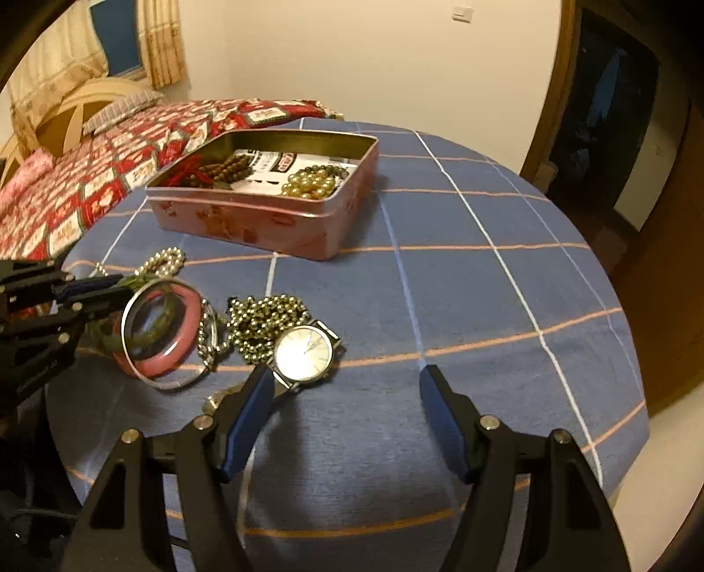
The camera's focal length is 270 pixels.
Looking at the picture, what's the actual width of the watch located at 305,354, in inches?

I'd estimate 1.5 in.

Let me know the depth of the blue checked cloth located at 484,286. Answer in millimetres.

180 mm, roughly.

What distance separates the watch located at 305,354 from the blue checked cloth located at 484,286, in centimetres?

Around 13.6 cm, point to point.

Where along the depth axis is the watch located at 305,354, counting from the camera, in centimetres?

13.7 cm.

